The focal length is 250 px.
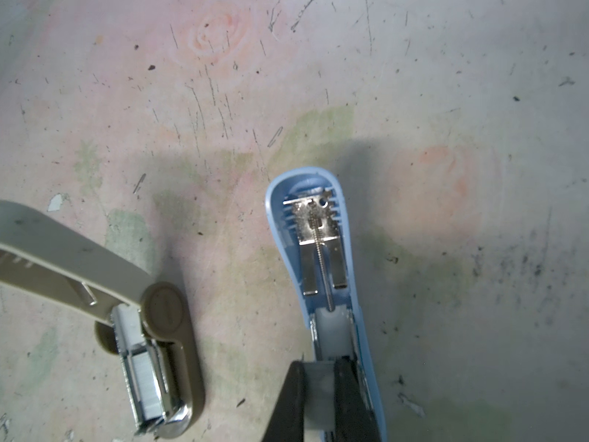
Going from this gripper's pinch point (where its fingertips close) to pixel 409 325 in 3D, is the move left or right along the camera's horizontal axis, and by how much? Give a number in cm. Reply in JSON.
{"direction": "right", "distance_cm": 4.3}

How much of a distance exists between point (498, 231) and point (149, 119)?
0.640 ft

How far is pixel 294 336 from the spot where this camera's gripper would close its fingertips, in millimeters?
26

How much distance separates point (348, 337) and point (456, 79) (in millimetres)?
121

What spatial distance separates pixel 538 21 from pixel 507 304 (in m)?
0.121

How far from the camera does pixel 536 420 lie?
3.36 inches

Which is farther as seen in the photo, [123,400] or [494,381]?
[123,400]

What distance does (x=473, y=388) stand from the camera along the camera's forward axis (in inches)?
3.65

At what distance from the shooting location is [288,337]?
0.385 ft

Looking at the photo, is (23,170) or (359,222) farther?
(23,170)

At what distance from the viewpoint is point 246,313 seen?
0.125 metres

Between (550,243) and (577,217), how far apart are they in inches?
0.58

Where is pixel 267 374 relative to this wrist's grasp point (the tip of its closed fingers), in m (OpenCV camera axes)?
(-0.020, 0.014, 0.026)

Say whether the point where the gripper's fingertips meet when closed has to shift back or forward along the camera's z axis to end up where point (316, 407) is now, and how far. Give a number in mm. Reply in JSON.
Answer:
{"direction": "back", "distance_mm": 17}

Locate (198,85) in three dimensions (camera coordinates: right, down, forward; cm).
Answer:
(-5.5, -7.4, 15.5)

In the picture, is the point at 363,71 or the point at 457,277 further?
the point at 363,71

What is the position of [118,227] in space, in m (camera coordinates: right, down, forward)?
(-0.102, 0.004, 0.156)

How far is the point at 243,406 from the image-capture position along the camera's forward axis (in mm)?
119

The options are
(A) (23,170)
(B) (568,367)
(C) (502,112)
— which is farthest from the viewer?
(A) (23,170)

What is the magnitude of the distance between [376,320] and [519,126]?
0.102 m

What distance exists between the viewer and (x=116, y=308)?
0.121 metres

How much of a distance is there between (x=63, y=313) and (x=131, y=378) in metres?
0.076

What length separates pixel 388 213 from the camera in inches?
4.46

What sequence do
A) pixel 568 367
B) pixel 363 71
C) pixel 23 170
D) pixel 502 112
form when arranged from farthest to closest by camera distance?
pixel 23 170, pixel 363 71, pixel 502 112, pixel 568 367

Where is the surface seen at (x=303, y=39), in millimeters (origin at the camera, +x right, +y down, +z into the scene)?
(6, -93, 141)

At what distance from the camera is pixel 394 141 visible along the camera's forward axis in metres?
0.118

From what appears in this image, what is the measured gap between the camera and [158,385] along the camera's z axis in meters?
0.113
